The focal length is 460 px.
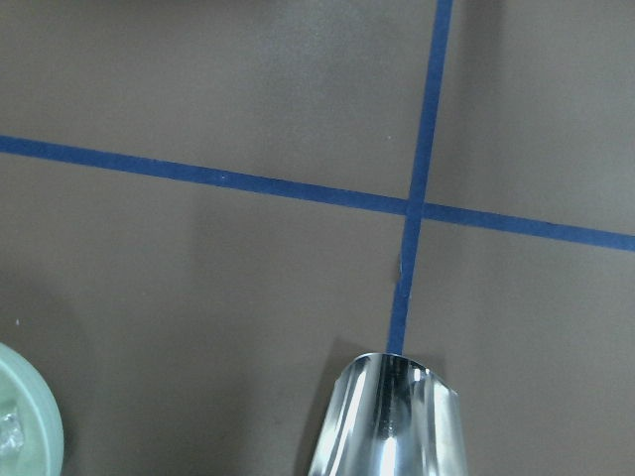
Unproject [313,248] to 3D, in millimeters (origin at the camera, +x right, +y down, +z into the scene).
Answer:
(-3, 7, 280)

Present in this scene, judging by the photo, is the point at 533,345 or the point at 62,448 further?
the point at 533,345

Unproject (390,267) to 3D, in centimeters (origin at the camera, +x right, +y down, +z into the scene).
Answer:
(4.4, 1.9, 28.3)

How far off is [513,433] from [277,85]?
0.853 feet

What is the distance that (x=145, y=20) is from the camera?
279 mm

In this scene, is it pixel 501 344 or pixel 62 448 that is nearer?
pixel 62 448

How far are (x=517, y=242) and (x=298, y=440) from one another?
0.597ft

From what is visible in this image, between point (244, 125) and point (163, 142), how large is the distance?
5.0 cm

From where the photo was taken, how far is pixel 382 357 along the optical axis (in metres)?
0.27

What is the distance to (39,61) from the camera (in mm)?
274

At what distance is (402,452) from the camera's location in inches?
10.15

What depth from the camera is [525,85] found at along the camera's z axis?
29.4 cm

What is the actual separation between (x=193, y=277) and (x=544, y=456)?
243mm

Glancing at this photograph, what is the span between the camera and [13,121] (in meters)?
0.27

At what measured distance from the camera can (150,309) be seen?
0.27 m

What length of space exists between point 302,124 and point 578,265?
7.73 inches

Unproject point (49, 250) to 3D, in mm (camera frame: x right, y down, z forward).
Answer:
(-158, 8, 269)

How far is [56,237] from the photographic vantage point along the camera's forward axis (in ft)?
0.89

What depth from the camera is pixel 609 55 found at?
299mm

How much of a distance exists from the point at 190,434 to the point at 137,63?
0.22 meters
